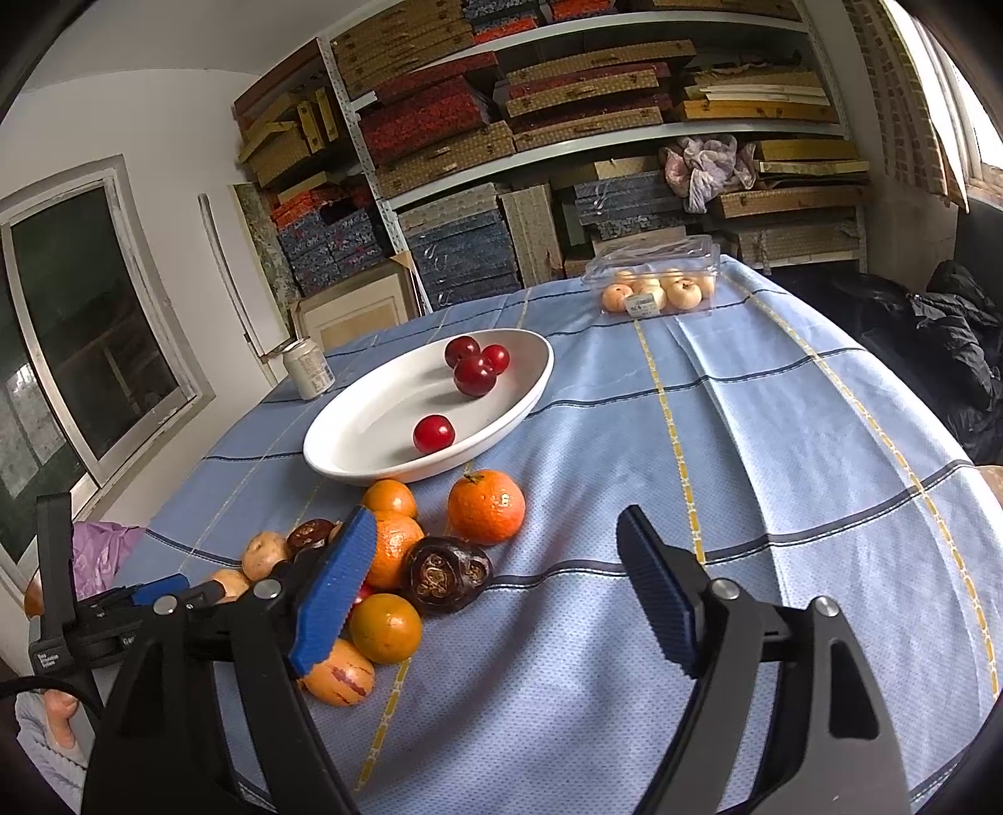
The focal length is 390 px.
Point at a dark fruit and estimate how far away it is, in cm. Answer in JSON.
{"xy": [433, 434], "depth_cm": 29.3}
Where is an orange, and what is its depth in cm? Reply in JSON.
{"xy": [384, 626], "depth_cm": 16.0}
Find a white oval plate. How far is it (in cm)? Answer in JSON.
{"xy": [360, 437], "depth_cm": 38.2}
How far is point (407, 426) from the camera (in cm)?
37.3
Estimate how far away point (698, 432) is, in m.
0.24
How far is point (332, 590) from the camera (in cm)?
7.7
